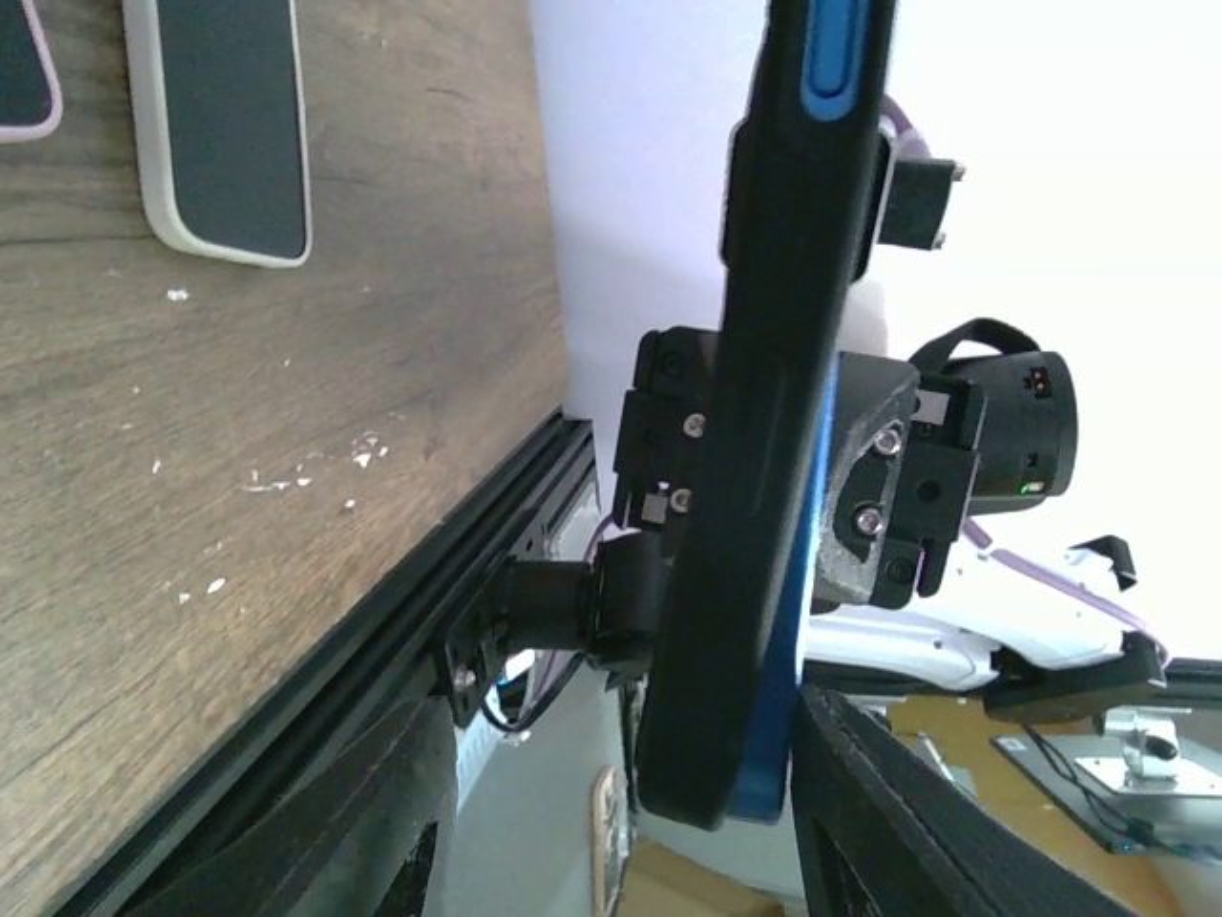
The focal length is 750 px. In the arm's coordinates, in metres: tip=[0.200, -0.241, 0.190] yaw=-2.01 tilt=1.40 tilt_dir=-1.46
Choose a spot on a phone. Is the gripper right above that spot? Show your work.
Phone: at (214, 67)
Going straight down, the gripper lands at: (623, 737)
Gap right in the picture ≈ 0.113 m (as if seen from straight overhead; perspective puts the point's pixel left of the landing spot)
Gap up in the picture ≈ 0.193 m
Picture right, in the arm's axes = (cos(yaw), sin(yaw)) = (cos(-2.01), sin(-2.01)) = (-0.425, -0.905)
Picture up, in the arm's axes = (-sin(yaw), cos(yaw)) = (0.905, -0.425)
Move = gap right × picture right + gap up × picture up = 0.113 × (-0.425, -0.905) + 0.193 × (0.905, -0.425) = (0.127, -0.184) m
Goal = tip + move = (0.200, -0.241) + (0.127, -0.184) = (0.327, -0.425) m
Distance to move = √(0.127² + (-0.184)²) = 0.224 m
Lined up (within 0.02 m)? 0.224 ≥ 0.02, so no
